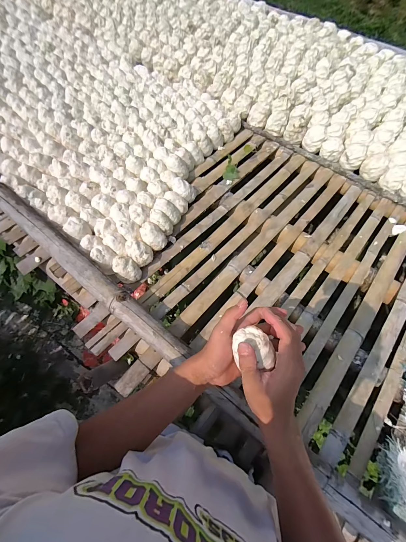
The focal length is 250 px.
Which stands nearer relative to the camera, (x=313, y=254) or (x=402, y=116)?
(x=313, y=254)

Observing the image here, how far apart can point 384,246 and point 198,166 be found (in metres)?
0.722

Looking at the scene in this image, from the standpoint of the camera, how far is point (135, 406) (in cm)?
35.6

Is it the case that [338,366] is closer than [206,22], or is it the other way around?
[338,366]

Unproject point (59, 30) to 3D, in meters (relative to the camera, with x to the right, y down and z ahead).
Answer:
(-0.721, -1.207, 1.271)

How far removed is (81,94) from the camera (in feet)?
3.439

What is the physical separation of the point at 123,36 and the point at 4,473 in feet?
5.792

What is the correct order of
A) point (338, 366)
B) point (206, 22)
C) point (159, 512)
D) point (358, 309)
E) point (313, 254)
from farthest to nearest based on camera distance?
point (206, 22) > point (313, 254) > point (358, 309) > point (338, 366) > point (159, 512)

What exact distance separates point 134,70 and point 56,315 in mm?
1304

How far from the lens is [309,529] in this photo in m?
0.295

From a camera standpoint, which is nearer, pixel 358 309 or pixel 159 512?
pixel 159 512

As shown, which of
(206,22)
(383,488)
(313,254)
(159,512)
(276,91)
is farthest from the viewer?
(206,22)

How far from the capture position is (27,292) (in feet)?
4.350

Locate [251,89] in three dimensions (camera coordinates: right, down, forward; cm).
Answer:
(21.7, -81.5, 113.6)

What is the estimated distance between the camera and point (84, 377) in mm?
551

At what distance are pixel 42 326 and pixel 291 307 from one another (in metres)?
1.310

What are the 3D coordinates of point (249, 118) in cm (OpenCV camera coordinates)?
(20.3, -67.0, 111.3)

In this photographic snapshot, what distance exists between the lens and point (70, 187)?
0.804 metres

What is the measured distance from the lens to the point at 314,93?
1.134 meters

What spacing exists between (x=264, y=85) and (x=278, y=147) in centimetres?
33.0

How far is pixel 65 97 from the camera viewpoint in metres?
1.018

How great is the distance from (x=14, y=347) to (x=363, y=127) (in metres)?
1.930

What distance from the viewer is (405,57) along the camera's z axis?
1.337m
